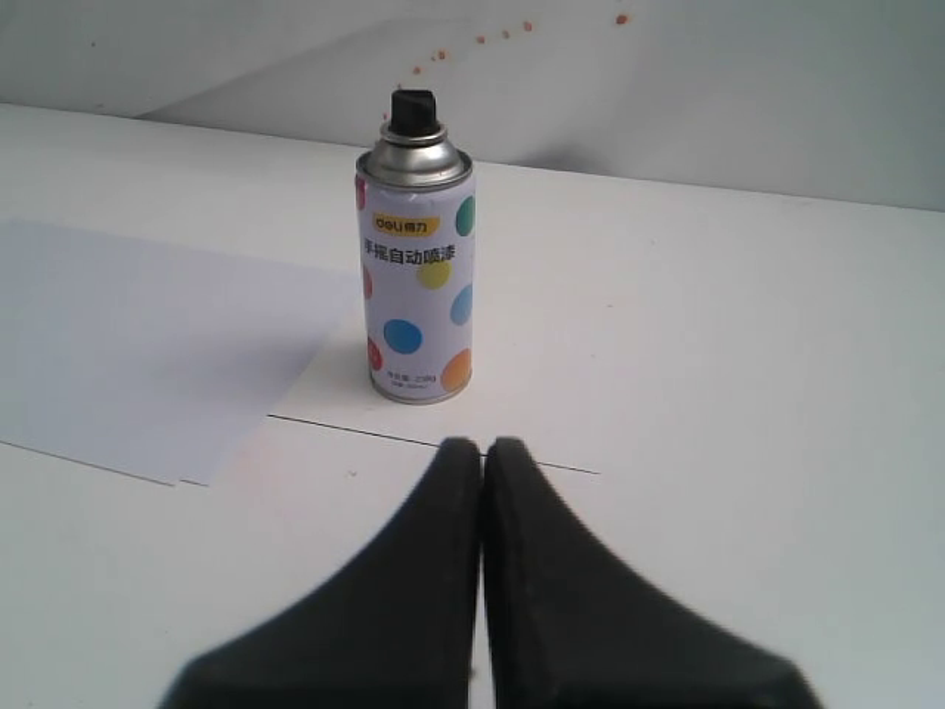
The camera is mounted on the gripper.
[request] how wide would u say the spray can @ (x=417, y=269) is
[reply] Roughly 5.8cm
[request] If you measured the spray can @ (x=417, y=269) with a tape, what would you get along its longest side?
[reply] Roughly 16.8cm
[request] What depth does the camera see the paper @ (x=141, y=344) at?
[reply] Roughly 45.0cm
